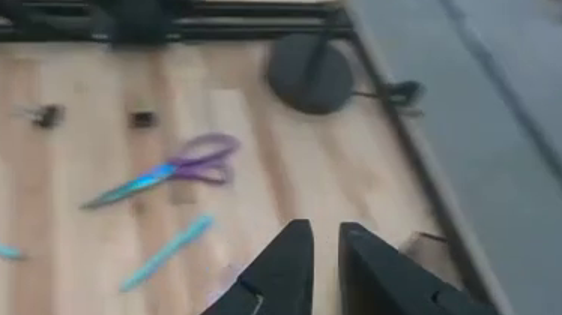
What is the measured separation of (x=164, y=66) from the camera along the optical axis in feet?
2.379

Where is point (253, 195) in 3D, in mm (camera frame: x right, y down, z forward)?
(-36, 50, 637)

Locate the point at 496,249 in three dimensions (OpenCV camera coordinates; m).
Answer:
(0.815, 0.349, 1.839)

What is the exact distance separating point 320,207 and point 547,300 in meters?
1.511

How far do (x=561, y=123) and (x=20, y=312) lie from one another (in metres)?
2.528

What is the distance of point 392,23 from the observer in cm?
250.1

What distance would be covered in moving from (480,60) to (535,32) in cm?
57.9

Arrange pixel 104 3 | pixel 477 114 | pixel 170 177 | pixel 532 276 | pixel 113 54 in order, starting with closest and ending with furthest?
pixel 104 3, pixel 170 177, pixel 113 54, pixel 532 276, pixel 477 114

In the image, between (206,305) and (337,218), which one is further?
(337,218)

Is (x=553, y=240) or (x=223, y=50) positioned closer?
(x=223, y=50)

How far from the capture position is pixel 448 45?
2519 mm

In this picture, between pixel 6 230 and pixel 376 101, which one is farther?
pixel 376 101

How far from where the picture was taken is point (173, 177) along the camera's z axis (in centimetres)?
62.2

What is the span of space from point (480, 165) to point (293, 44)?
5.055ft

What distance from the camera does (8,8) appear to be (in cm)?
63.9

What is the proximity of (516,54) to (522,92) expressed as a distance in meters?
0.298

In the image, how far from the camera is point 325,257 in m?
0.612

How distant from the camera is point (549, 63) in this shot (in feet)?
8.701

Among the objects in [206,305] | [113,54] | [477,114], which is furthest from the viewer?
[477,114]

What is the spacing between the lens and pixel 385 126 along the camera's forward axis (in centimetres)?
77.2

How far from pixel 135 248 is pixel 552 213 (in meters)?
1.953

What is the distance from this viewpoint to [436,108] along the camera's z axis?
219.9 centimetres

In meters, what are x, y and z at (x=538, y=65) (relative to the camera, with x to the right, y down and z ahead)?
(1.395, -0.500, 2.627)
